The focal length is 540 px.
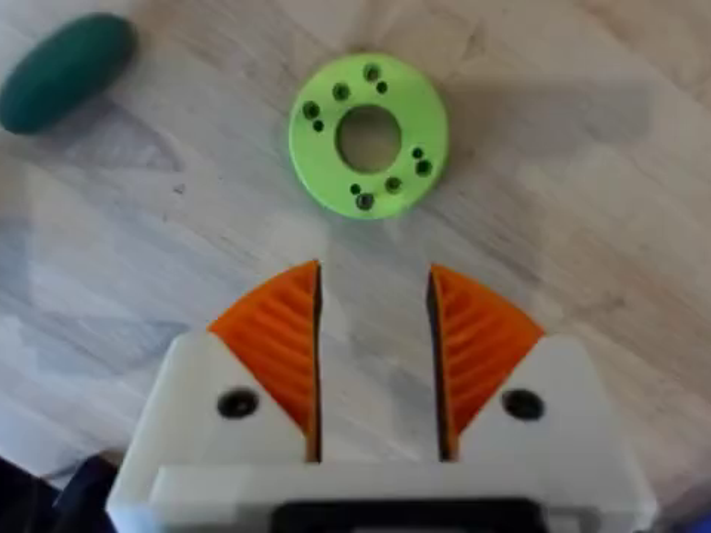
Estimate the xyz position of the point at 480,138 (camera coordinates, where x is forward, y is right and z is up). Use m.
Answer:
(0.317, 0.074, 0.076)

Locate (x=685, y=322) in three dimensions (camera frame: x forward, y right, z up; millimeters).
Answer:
(345, 212, -36)

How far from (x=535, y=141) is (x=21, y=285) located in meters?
0.339

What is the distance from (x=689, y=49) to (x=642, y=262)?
0.125 m

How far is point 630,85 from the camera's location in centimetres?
30.4

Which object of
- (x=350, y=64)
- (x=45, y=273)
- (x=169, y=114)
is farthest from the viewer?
(x=45, y=273)

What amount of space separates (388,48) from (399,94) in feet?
0.105

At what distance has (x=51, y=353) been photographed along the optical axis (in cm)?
37.4

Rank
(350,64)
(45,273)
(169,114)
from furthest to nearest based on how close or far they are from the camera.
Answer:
(45,273) > (169,114) > (350,64)

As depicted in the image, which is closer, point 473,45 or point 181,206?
point 473,45

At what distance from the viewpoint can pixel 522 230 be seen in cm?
33.3

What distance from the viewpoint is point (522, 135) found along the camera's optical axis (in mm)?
315

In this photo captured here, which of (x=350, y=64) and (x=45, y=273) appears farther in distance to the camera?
(x=45, y=273)

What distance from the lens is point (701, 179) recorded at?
0.318 metres

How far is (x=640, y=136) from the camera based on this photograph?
0.313 m

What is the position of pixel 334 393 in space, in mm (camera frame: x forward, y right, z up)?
(371, -15, -86)

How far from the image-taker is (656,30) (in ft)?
0.966

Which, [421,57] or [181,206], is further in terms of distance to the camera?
[181,206]

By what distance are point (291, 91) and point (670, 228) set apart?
244 mm

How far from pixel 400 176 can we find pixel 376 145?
0.087ft

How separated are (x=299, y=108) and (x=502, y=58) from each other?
118 mm

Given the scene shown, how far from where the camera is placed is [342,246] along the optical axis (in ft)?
1.118

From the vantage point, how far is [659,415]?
365mm
